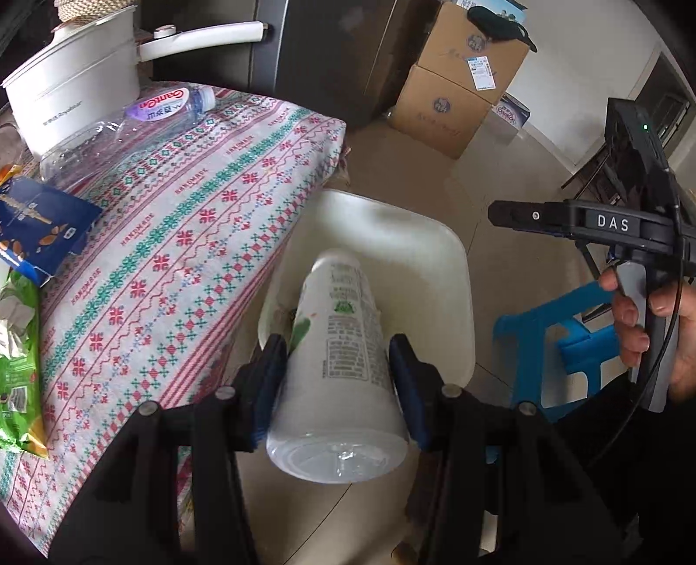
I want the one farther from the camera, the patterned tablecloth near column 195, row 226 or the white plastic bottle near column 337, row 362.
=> the patterned tablecloth
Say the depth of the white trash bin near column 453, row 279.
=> 32.7cm
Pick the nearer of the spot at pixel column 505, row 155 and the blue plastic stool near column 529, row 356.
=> the blue plastic stool near column 529, row 356
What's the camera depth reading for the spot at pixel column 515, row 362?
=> 59.4cm
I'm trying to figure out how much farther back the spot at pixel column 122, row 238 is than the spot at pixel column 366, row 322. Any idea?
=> 4.9cm
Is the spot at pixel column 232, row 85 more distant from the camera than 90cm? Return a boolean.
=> false
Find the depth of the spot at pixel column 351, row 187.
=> 70.2cm
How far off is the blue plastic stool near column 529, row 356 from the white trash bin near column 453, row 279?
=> 33.4cm
